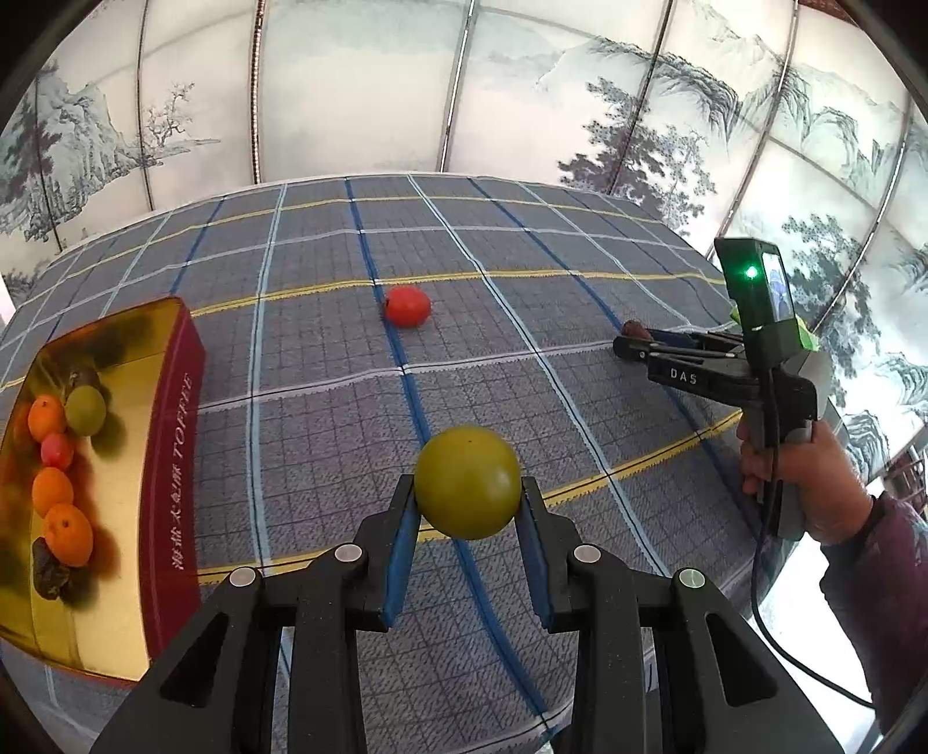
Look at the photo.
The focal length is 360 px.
> Is the green round fruit at [468, 477]'s width under 1.3 centimeters?
1) Yes
2) No
2
> The red fruit at [407, 307] width?
1) 4.8 centimeters
2) 3.3 centimeters
2
